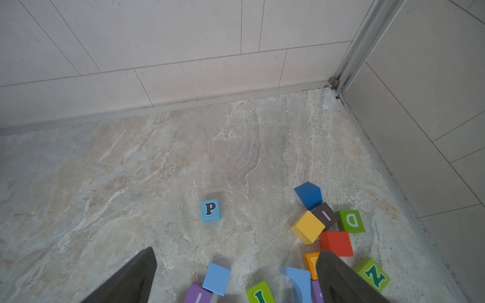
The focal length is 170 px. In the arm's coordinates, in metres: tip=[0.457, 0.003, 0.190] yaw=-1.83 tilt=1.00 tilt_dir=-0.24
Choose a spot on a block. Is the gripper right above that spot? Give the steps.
Block: pixel (307, 227)
Going straight down, the gripper lands at: (239, 265)
Gap right in the picture ≈ 0.096 m
Gap up in the picture ≈ 0.042 m
Picture right, in the arm's axes = (cos(yaw), sin(yaw)) = (cos(-1.83), sin(-1.83)) = (-0.256, -0.967)
Picture up, in the arm's axes = (-sin(yaw), cos(yaw)) = (0.967, -0.256)
Move = gap right × picture right + gap up × picture up = 0.096 × (-0.256, -0.967) + 0.042 × (0.967, -0.256) = (0.016, -0.104) m
Target = tip + move = (0.457, 0.003) + (0.016, -0.104) = (0.473, -0.101) m
Length of the move = √(0.016² + (-0.104)²) = 0.105 m
Lined up (within 0.02 m)? 0.105 ≥ 0.02, so no
